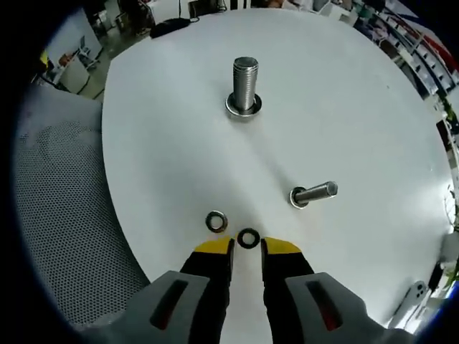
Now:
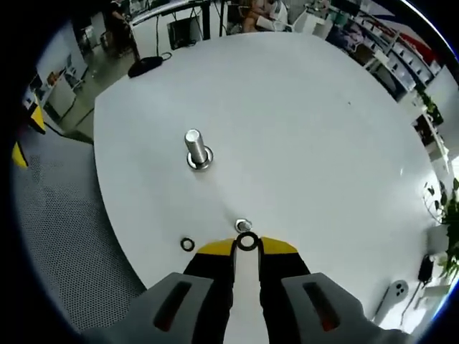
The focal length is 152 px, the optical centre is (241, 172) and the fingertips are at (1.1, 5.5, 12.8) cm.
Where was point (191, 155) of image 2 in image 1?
[232, 99]
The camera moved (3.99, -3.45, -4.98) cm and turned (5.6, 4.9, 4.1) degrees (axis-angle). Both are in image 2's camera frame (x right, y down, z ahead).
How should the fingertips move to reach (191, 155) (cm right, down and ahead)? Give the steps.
In image 1: (232, 99)
Lens distortion: too large to triangulate
Depth ≈ 19.7 cm
Right of the camera ≈ -6.8 cm
Down from the camera ≈ -2.2 cm
From the fingertips = (right, down, depth) − fingertips = (-6.8, -2.2, 19.7) − (1.1, 5.5, 12.8) = (-7.9, -7.7, 6.9) cm
Would closing now pinch that exact spot? no
